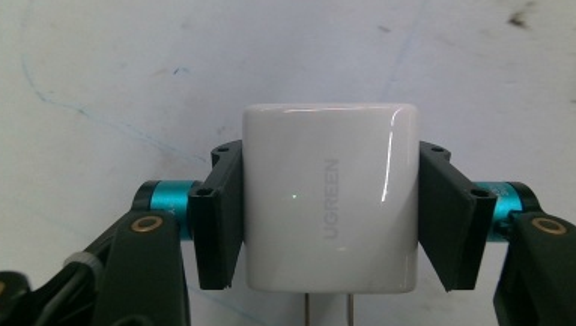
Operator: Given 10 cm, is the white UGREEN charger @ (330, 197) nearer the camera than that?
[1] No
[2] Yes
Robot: [2]
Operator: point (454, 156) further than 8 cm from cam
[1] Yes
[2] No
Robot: [1]
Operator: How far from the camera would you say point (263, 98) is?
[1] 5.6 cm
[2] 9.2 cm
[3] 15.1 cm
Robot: [3]
